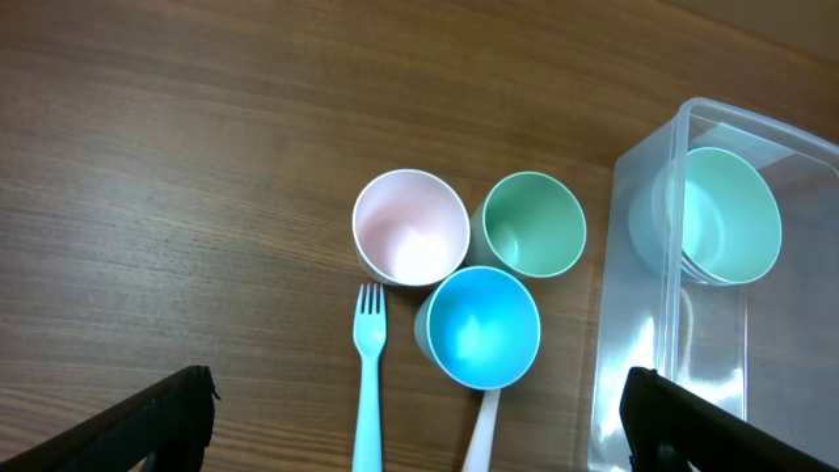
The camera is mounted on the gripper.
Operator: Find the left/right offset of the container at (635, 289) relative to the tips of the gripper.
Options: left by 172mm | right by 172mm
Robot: right by 172mm
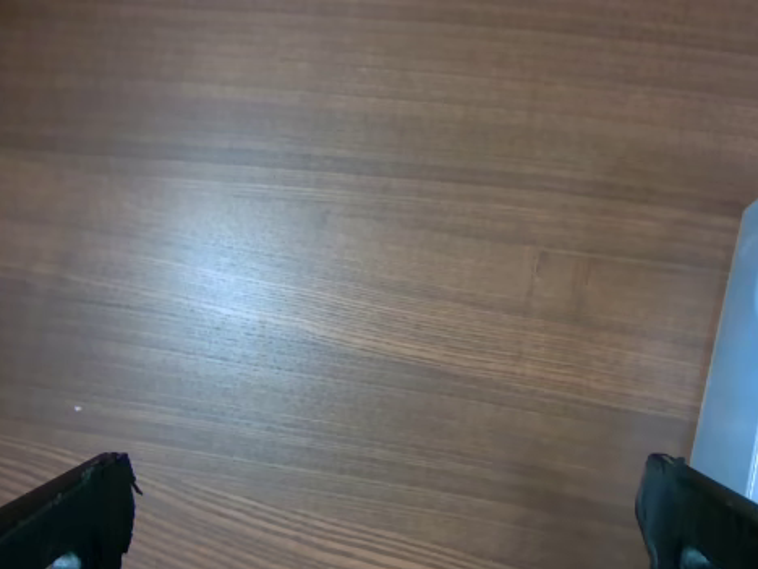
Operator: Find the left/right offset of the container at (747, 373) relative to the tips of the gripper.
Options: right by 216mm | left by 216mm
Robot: right by 216mm
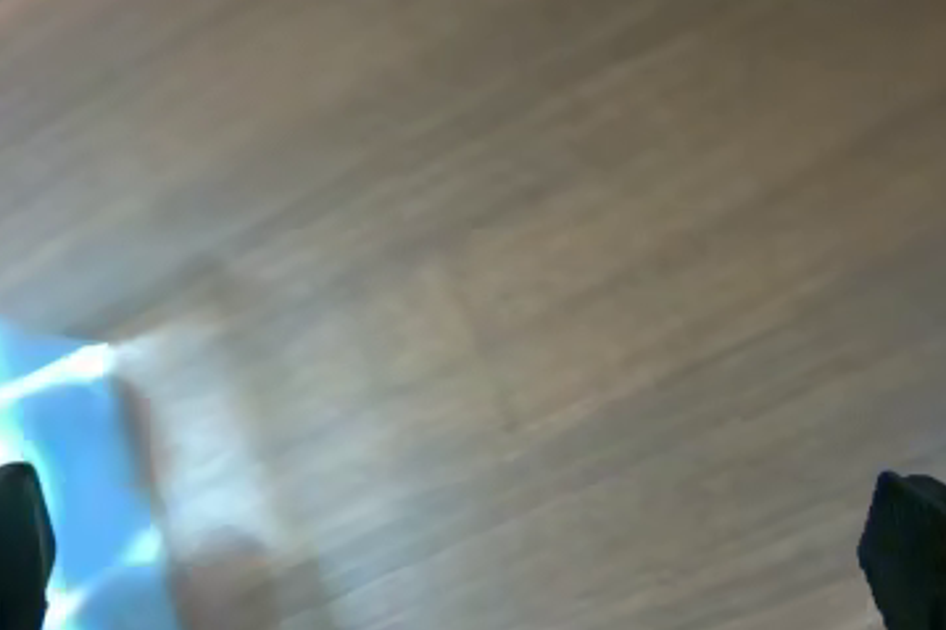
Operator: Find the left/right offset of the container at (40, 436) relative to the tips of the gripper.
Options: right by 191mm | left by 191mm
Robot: left by 191mm
